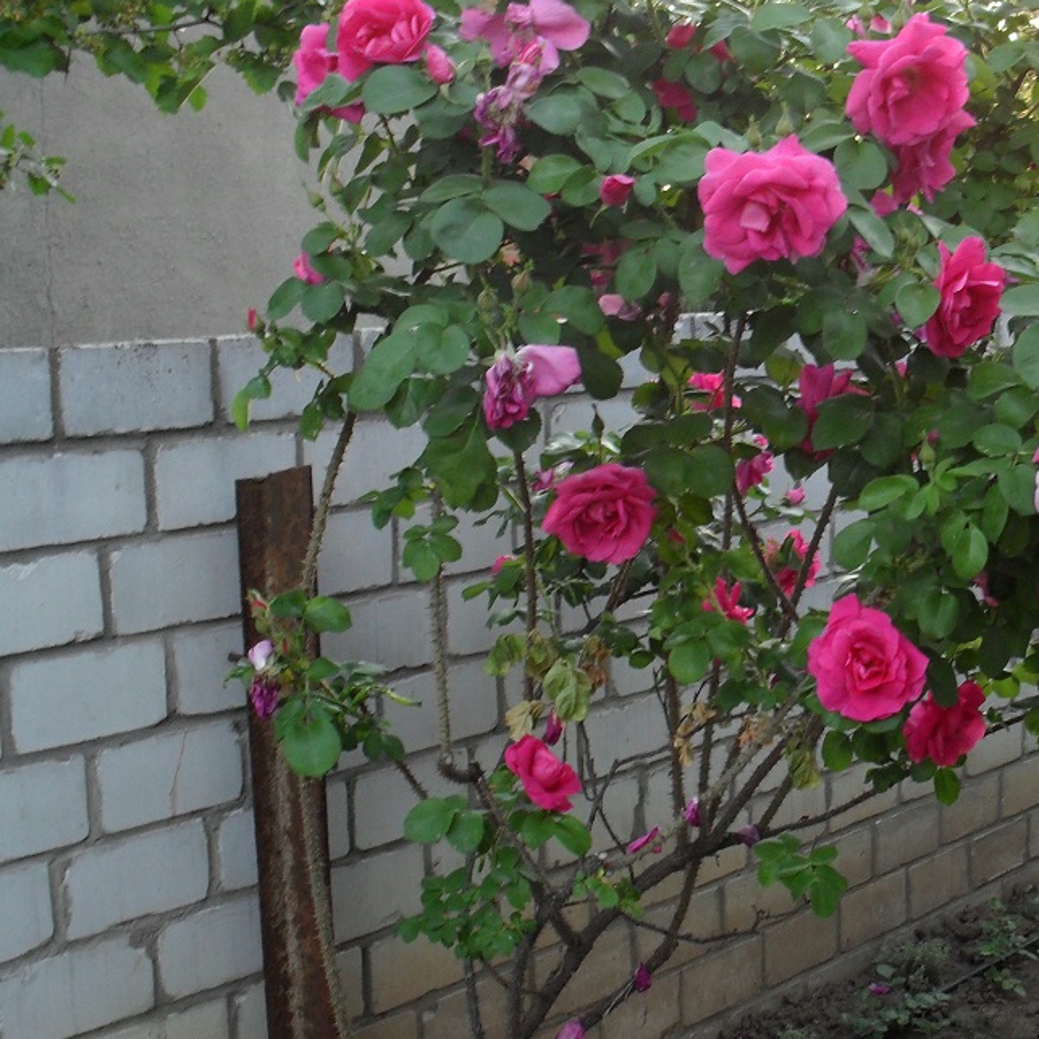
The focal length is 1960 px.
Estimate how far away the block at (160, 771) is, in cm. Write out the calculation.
Opposite edges: (100, 793), (243, 756)
Physical size ~ 22.2 cm
Size in pixels = sqrt((243 - 100)**2 + (793 - 756)**2) = 148 px
Distance from the camera = focal length * physical size / size in pixels = 1960 * 22.2 / 148 = 294.0 cm
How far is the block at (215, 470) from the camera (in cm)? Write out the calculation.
Opposite edges: (153, 480), (295, 462)
Physical size ~ 21.9 cm
Size in pixels = sqrt((295 - 153)**2 + (480 - 462)**2) = 143 px
Distance from the camera = focal length * physical size / size in pixels = 1960 * 21.9 / 143 = 300.2 cm
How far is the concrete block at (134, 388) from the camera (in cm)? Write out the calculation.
Opposite edges: (59, 393), (211, 382)
Physical size ~ 22.2 cm
Size in pixels = sqrt((211 - 59)**2 + (393 - 382)**2) = 152 px
Distance from the camera = focal length * physical size / size in pixels = 1960 * 22.2 / 152 = 286.3 cm
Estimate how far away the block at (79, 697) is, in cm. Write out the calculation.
Opposite edges: (10, 710), (166, 680)
Physical size ~ 22.8 cm
Size in pixels = sqrt((166 - 10)**2 + (710 - 680)**2) = 159 px
Distance from the camera = focal length * physical size / size in pixels = 1960 * 22.8 / 159 = 281.1 cm
